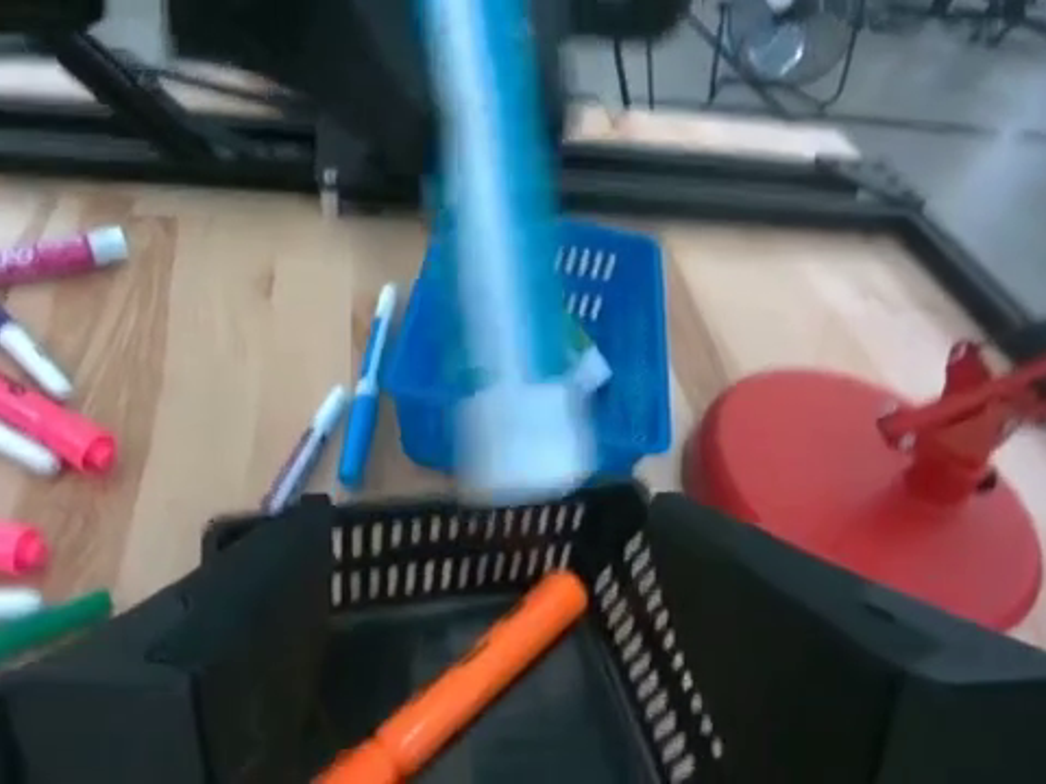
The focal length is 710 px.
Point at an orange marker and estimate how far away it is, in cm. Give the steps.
Location: (467, 674)
Edges: (440, 675), (476, 716)
Span in the image = sqrt((476 - 440)**2 + (716 - 675)**2) = 55 px
Real span ~ 1.7 cm
Distance from the camera = focal length * real span / span in the image = 710 * 1.7 / 55 = 21.9 cm
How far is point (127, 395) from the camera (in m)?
0.326
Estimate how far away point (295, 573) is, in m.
0.083
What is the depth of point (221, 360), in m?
0.347
